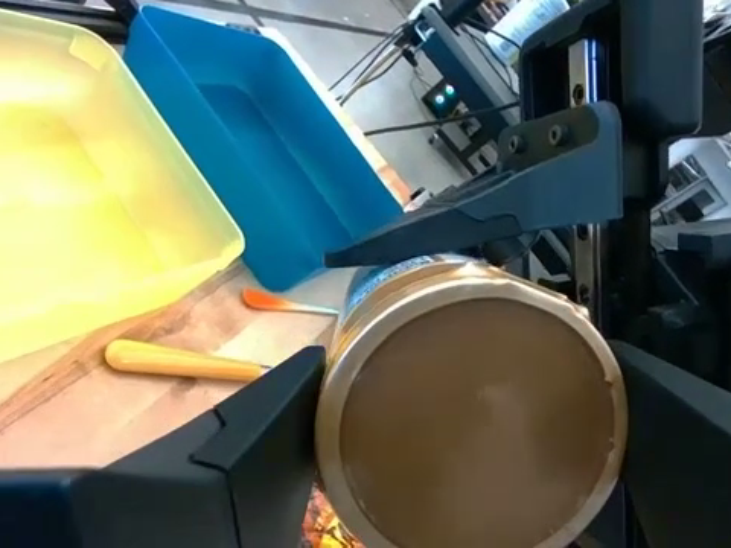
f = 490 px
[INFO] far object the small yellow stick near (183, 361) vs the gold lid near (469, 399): The small yellow stick.
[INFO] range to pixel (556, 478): 9 centimetres.
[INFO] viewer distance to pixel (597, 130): 12 centimetres.
